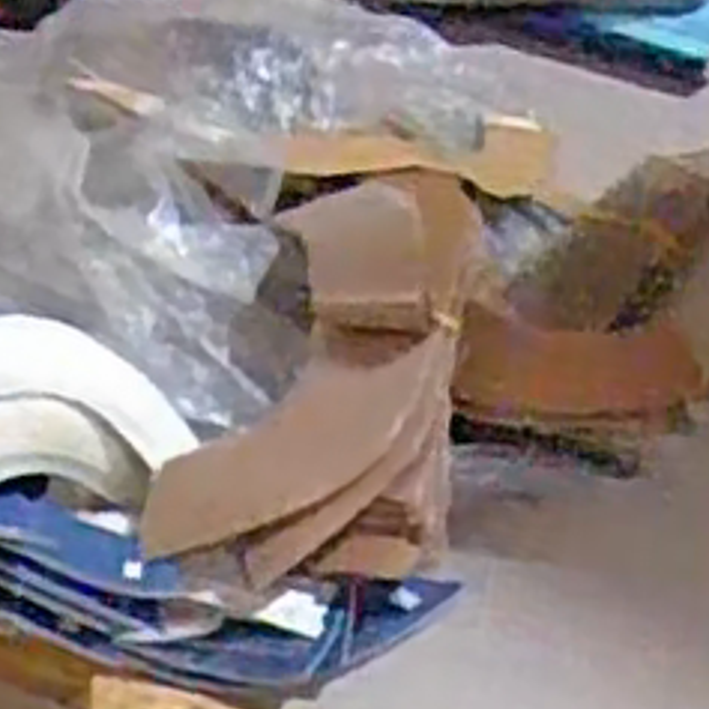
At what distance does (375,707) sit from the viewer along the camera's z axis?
454 millimetres

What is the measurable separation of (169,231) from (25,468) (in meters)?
0.081

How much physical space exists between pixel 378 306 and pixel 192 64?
15.5 cm

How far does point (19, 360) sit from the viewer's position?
448 mm

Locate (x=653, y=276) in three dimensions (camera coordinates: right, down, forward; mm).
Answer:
(104, -27, 603)

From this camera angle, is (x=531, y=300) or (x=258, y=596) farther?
(x=531, y=300)

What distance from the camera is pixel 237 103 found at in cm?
60.8

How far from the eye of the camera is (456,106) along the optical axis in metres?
0.671

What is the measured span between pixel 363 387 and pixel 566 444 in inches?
2.52

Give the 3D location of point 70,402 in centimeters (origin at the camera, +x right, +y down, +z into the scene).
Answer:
(-7.6, 1.3, 45.4)

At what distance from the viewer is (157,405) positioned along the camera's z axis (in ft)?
1.588

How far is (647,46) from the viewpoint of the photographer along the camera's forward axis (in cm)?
74.6

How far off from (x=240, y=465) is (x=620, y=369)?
0.399 feet

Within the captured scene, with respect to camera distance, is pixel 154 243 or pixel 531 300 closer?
pixel 154 243

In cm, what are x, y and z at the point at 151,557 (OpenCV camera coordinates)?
(-5.3, 5.3, 44.9)

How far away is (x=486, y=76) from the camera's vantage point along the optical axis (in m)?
0.684

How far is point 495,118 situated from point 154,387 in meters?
0.248

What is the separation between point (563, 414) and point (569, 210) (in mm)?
145

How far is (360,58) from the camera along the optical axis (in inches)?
25.22

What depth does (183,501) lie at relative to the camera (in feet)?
1.516
